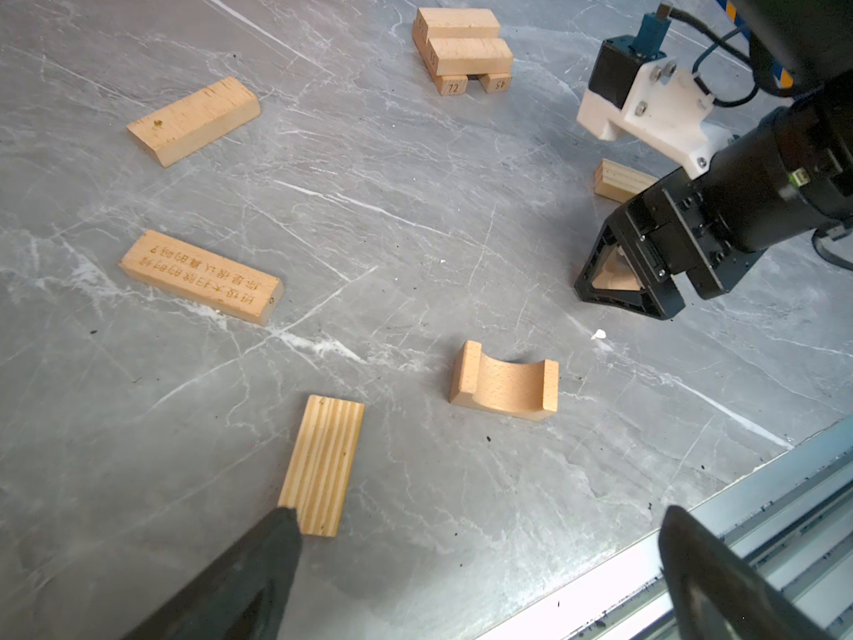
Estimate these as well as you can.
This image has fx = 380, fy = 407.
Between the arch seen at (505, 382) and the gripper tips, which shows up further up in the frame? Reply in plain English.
In the frame, the arch seen at (505, 382) appears further up.
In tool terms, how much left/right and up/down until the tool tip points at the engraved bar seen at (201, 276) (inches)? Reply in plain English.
The move is 6.0 in to the left and 0.4 in up.
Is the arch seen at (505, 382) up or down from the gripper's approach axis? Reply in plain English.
For pointing at the arch seen at (505, 382), the required vertical shift in gripper coordinates is down.
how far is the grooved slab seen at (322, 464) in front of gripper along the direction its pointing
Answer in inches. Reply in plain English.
The grooved slab seen at (322, 464): 3.0 in.
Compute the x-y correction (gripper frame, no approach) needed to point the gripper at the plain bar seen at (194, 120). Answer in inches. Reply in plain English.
The sideways and vertical offset from the gripper's axis to the plain bar seen at (194, 120) is 7.2 in to the left and 3.3 in up.
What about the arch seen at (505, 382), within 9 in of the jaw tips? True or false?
True.
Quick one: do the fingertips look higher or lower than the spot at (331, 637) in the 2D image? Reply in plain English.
The fingertips are higher in the 2D image.
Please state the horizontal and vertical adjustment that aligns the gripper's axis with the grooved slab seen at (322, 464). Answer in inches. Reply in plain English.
In the gripper's own frame, pointing the fingers straight at the grooved slab seen at (322, 464) calls for a shift of 3.0 in to the left and 2.4 in down.
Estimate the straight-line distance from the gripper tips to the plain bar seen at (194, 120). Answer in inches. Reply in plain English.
Around 11.5 in to the plain bar seen at (194, 120).
